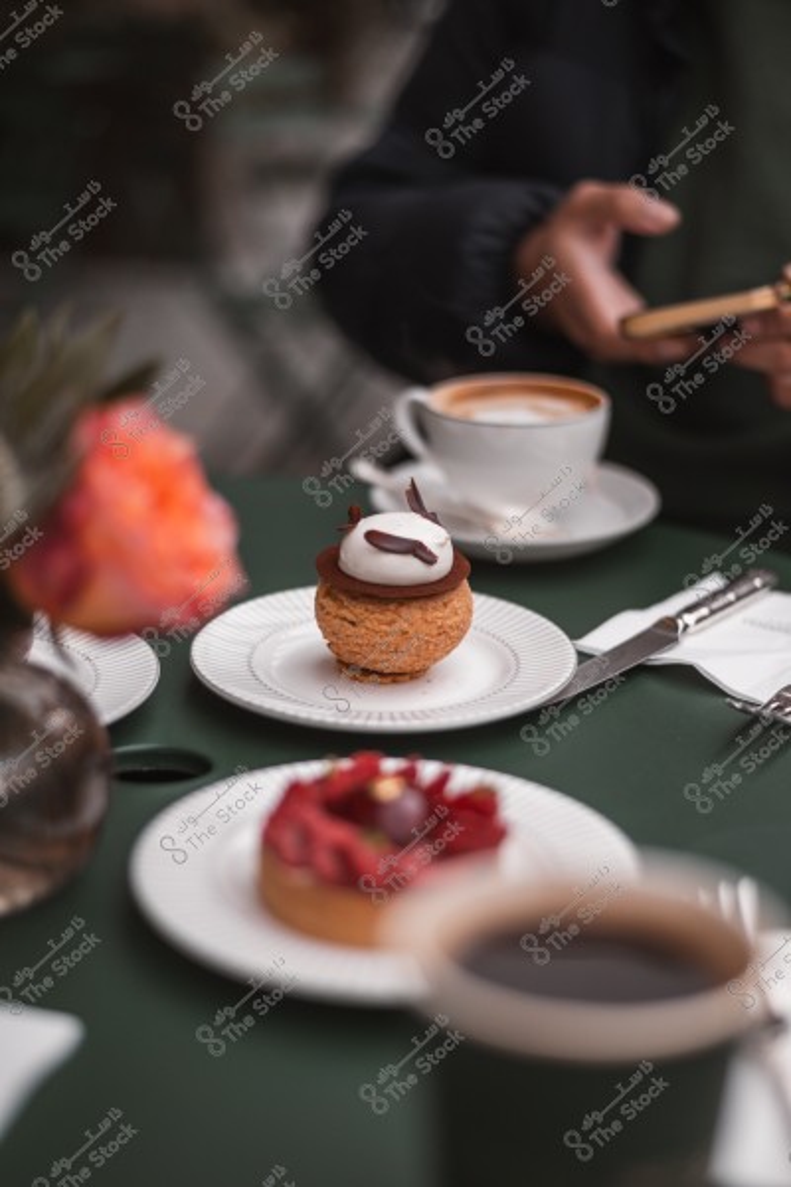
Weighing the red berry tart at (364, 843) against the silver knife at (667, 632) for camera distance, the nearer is the red berry tart.
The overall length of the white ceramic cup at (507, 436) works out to 9.8 cm.
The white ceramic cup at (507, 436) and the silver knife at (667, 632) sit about 16.2 cm from each other.
